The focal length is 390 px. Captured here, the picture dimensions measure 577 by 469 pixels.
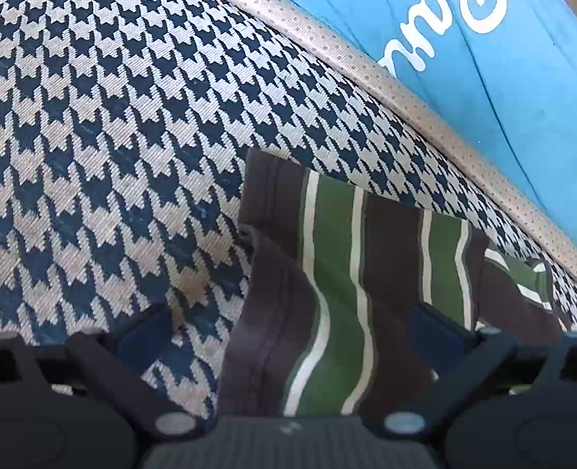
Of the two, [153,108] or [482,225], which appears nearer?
[153,108]

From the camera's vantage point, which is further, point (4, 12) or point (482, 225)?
point (482, 225)

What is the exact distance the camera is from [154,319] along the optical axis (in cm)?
12.2

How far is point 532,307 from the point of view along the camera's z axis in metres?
0.25

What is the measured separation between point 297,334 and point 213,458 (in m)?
0.12

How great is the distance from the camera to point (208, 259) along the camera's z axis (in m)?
0.17

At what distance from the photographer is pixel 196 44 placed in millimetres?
224

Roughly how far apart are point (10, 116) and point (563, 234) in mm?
471

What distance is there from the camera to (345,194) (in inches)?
8.65

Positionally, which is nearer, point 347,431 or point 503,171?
point 347,431

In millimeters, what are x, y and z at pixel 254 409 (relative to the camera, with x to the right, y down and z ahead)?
(-14, 74, 152)

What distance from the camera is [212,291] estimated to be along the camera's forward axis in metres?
0.17

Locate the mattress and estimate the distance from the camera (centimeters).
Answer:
(20, 93), 15.9 centimeters

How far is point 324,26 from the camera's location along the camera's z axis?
27.1 cm

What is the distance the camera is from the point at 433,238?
23.1cm

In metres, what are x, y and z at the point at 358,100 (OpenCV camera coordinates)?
(0.052, -0.098, 0.272)

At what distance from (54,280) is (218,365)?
0.08 meters

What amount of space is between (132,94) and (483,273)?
239 mm
